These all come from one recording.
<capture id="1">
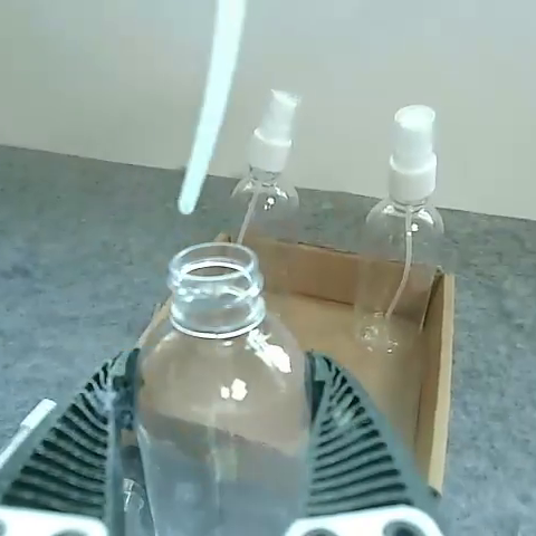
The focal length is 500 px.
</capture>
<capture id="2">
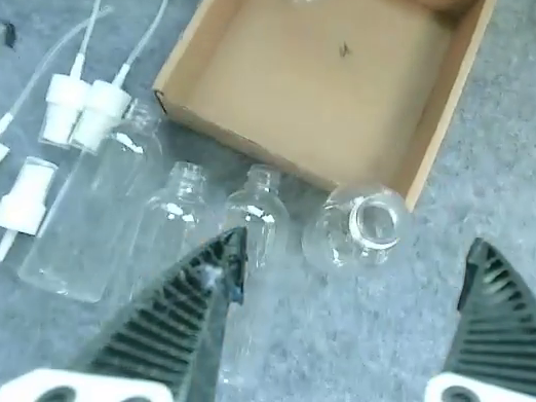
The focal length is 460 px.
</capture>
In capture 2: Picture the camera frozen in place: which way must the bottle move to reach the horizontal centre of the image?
right

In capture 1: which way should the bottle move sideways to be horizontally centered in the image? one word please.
left

